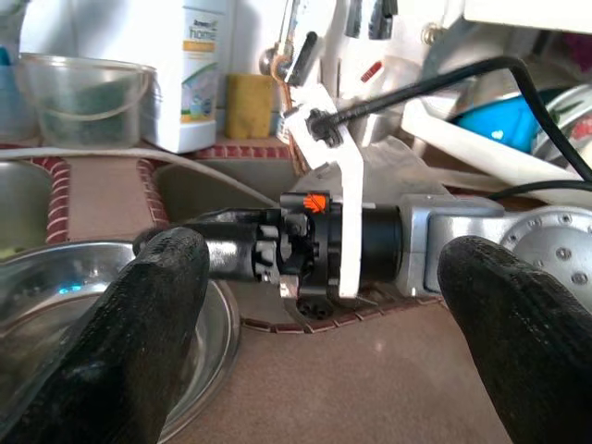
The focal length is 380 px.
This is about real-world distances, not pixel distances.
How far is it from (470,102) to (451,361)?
0.49 meters

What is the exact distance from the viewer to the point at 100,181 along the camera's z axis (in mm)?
369

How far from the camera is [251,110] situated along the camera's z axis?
550mm

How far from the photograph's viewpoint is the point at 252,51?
545mm

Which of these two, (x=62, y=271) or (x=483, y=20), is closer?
(x=62, y=271)

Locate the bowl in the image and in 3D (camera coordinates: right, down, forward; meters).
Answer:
(55,296), at (-0.140, 0.044, 0.214)

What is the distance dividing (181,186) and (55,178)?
5.59 inches

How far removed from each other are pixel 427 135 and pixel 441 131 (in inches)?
1.00

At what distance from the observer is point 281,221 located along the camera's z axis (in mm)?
200

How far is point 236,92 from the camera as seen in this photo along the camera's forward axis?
0.53 meters

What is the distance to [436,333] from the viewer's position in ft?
0.85

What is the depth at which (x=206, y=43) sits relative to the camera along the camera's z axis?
0.43 meters

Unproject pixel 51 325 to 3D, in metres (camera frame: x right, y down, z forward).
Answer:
(-0.136, 0.057, 0.203)

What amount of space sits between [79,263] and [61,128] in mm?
226

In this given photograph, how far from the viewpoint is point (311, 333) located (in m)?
0.24

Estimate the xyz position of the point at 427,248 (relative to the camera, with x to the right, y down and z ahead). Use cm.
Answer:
(7.0, 1.5, 20.1)

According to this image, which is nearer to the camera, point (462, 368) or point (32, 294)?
point (32, 294)

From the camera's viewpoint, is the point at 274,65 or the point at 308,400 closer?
the point at 308,400
